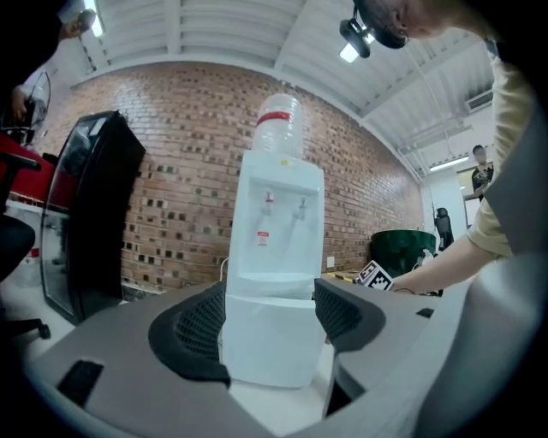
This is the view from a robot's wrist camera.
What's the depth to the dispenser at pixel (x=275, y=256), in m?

approx. 0.392 m

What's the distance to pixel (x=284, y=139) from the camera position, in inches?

approx. 19.3 in

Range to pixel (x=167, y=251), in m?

approx. 0.653 m

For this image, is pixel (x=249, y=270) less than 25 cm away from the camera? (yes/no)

no

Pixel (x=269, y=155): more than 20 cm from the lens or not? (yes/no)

yes

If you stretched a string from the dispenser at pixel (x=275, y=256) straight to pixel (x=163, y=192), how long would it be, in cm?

approx. 81.5 cm

